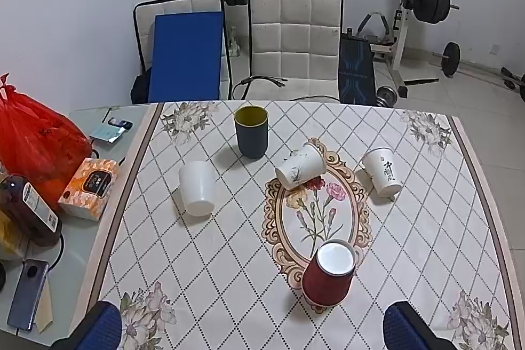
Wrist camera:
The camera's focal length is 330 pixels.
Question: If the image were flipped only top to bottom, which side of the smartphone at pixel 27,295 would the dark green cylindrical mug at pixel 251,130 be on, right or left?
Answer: right

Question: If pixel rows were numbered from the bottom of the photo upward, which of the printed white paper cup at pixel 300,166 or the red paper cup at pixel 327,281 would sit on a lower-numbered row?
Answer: the red paper cup

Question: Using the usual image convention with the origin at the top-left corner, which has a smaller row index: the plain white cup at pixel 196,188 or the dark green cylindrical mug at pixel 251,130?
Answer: the dark green cylindrical mug

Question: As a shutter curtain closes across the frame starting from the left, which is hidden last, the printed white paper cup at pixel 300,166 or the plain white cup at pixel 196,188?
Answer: the printed white paper cup

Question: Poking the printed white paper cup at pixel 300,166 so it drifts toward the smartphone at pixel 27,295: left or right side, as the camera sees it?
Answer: right

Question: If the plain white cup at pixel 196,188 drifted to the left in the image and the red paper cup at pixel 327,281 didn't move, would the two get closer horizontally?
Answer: no

